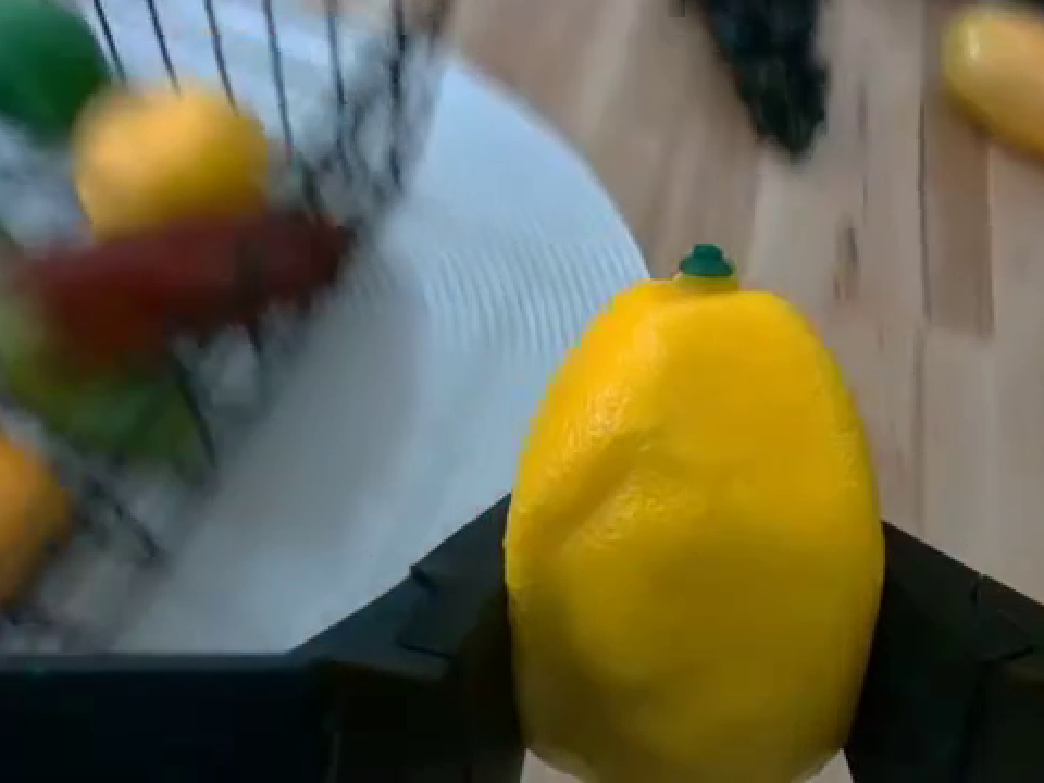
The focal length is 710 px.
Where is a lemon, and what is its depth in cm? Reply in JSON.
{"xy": [694, 542], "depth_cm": 7.1}
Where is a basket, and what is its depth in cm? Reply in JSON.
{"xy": [183, 259], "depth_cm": 21.9}
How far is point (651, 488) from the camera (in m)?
0.071
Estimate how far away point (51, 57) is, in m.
0.252
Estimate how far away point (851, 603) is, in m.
0.073
